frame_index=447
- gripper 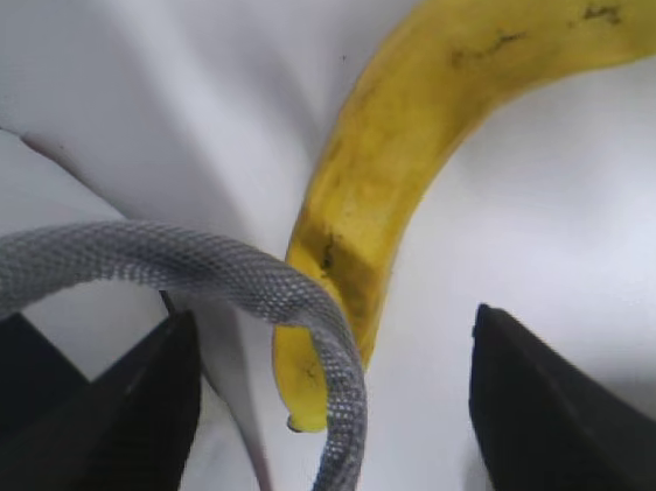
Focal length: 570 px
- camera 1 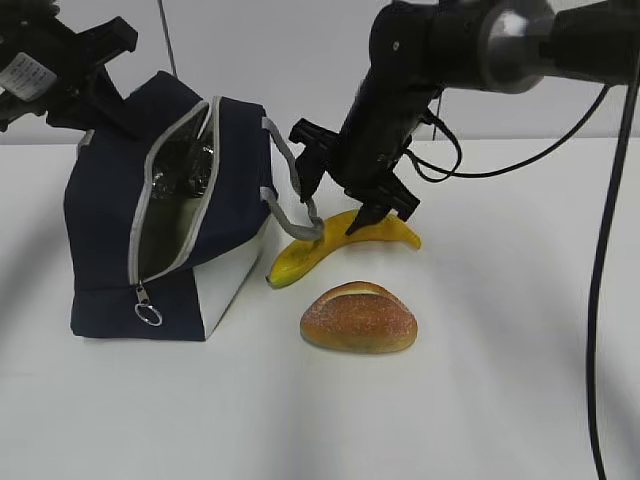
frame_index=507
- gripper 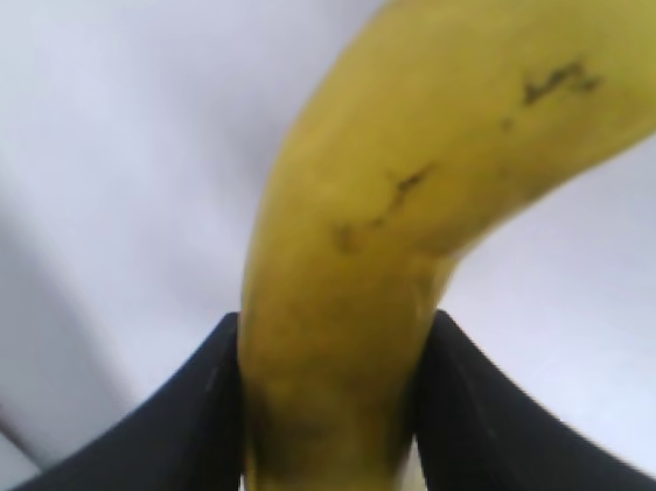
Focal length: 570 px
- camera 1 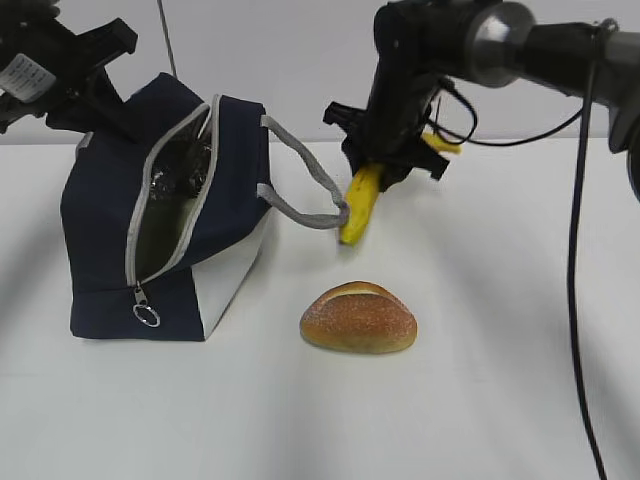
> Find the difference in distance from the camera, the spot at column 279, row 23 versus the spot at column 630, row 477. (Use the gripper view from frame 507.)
Roughly 0.121 metres.
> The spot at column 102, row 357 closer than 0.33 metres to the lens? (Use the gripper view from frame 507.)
Yes
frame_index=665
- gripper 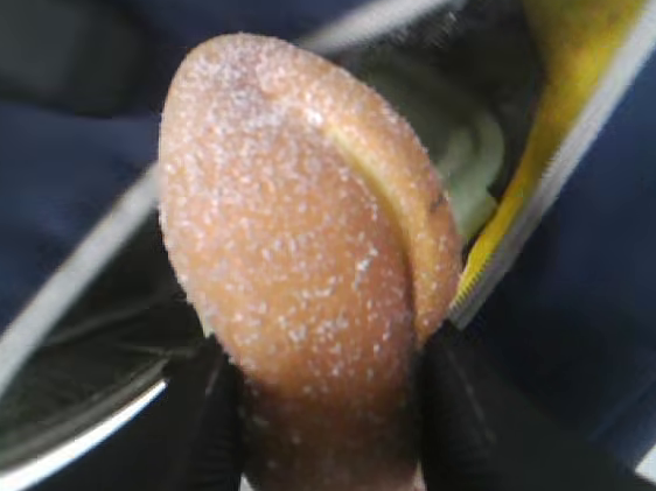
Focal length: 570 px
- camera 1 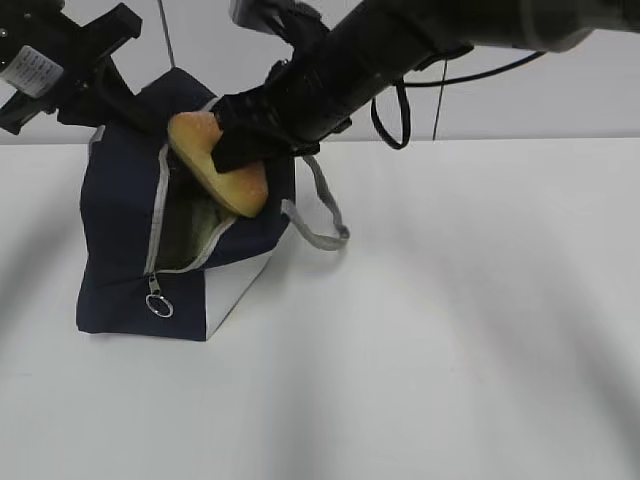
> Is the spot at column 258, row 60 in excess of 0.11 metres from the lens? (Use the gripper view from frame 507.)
Yes
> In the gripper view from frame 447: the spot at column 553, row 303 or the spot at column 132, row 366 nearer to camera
That would be the spot at column 132, row 366.
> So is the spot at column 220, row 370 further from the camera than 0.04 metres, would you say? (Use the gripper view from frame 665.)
Yes
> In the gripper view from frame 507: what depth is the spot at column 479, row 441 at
It's about 0.076 metres away.
